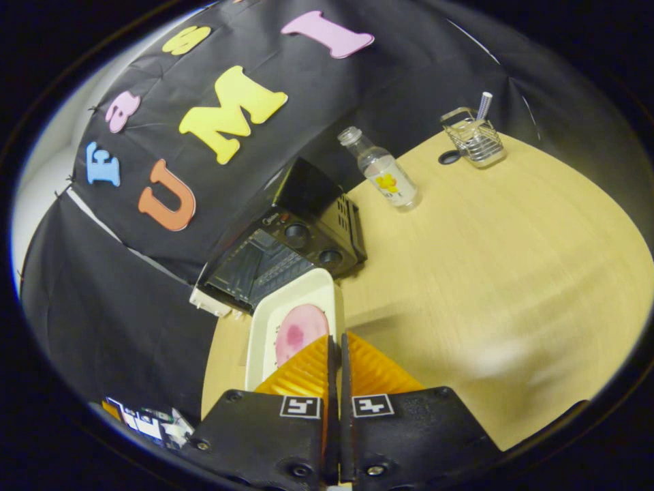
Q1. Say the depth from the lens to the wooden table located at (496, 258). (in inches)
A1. I'd estimate 8.1 in.

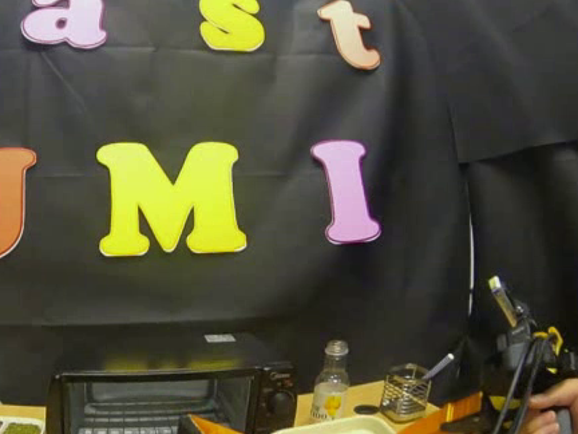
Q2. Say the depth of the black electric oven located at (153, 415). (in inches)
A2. I'd estimate 23.2 in.

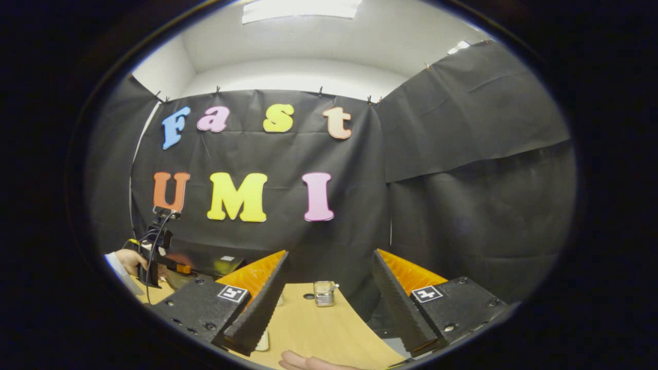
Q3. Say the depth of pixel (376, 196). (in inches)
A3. I'd estimate 39.4 in.

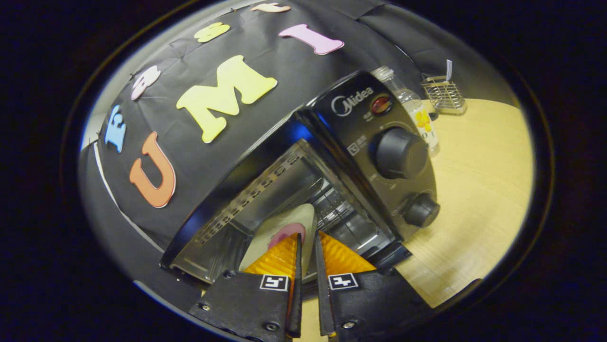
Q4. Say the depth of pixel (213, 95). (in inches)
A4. I'd estimate 16.4 in.

